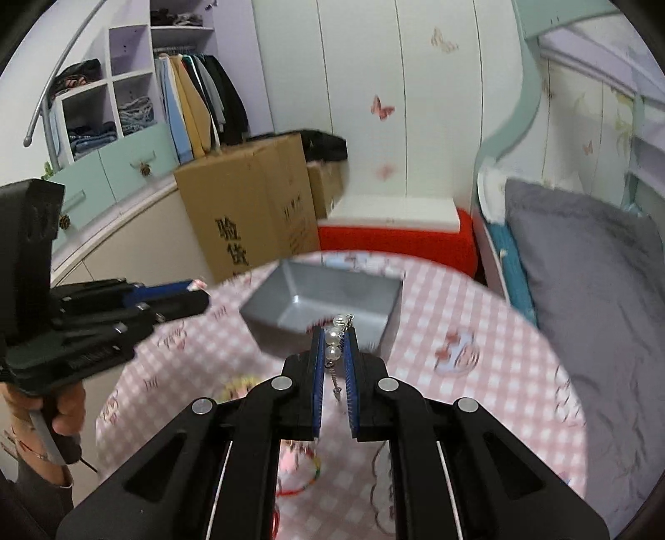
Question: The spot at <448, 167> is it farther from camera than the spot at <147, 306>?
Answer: Yes

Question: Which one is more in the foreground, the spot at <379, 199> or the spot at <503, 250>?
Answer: spot at <503, 250>

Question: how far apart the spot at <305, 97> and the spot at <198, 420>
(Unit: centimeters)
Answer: 145

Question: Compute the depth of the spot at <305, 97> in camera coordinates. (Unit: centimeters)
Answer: 114

